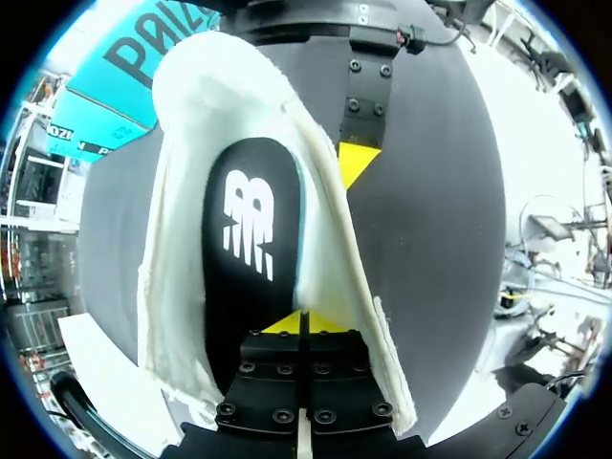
Find the real distance, not the image one, between pixel column 458, row 226 and the black insole at column 248, row 249. Answer in inches. Answer: 6.0 inches
Estimate how far pixel column 364, row 266 lies from pixel column 333, row 79 in the physical scene. Answer in inches. Answer: 6.4 inches
Distance of the black insole at column 248, row 249 from the lens? Answer in inches. Answer: 4.6 inches
In the actual world, pixel column 469, row 295 is how far from pixel column 327, row 118? Answer in inches. Answer: 7.3 inches
At what distance from the camera does pixel column 251, row 348 appear? Answer in inches. Answer: 2.8 inches
